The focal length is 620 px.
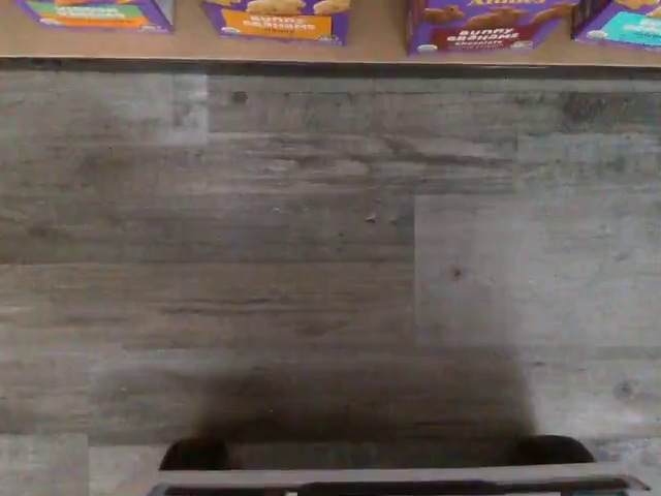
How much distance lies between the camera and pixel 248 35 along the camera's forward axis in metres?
0.67

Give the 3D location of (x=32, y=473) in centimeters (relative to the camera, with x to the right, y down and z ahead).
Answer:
(-36.3, 25.3, 74.0)

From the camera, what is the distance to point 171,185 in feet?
2.44

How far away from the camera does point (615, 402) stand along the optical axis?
76.3cm

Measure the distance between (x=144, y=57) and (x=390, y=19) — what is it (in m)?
0.27

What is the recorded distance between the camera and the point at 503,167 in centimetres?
75.8

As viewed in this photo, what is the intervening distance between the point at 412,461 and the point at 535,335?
21.3 centimetres

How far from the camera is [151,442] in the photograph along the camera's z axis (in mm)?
744

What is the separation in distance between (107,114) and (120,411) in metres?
0.35

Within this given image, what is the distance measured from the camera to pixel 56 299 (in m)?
0.74

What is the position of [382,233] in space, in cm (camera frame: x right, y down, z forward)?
(5.2, -3.2, 75.3)

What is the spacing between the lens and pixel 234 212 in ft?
2.45

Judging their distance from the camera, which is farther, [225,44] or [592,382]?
[592,382]

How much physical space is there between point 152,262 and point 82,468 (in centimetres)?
25.6

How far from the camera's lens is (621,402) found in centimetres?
76.3

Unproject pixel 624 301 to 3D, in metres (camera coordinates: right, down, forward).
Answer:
(0.346, 0.051, 0.762)

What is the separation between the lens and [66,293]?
0.74 metres

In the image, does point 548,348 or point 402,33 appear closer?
point 402,33

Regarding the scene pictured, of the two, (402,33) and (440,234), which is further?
(440,234)

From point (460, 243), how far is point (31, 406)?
54.6cm

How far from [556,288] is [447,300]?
0.435 feet
